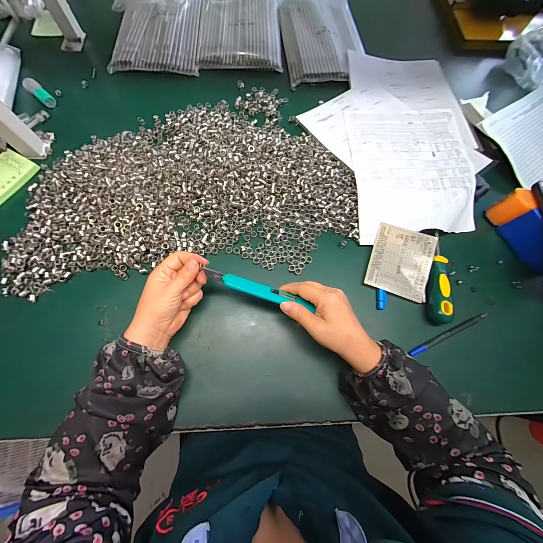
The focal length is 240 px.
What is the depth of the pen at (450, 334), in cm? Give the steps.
Edges: (409, 355), (484, 314)
Real size parallel to the image plane ≈ 12.4 cm
Size in the image = √((484 - 409)² + (355 - 314)²) = 85 px
Distance = focal length × real size / size in the image = 240 × 12.4 / 85 = 35.0 cm
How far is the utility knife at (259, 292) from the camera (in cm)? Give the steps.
Edges: (204, 272), (315, 308)
Real size parallel to the image plane ≈ 14.7 cm
Size in the image = √((315 - 204)² + (308 - 272)²) = 117 px
Distance = focal length × real size / size in the image = 240 × 14.7 / 117 = 30.2 cm
